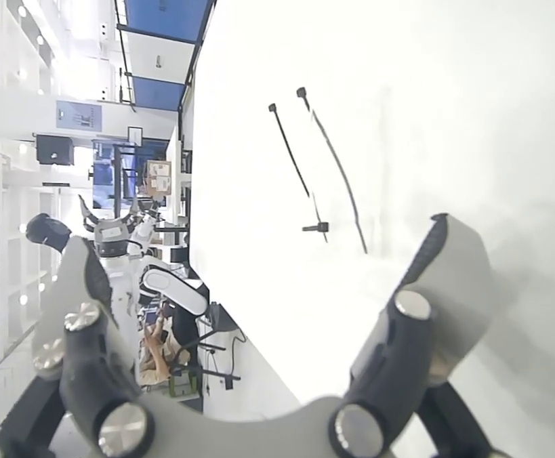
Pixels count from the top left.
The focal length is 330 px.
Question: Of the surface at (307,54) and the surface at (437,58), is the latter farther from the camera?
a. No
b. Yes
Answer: a

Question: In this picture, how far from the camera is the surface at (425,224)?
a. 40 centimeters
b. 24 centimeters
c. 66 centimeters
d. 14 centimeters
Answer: d

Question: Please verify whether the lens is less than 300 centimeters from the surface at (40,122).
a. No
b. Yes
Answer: a

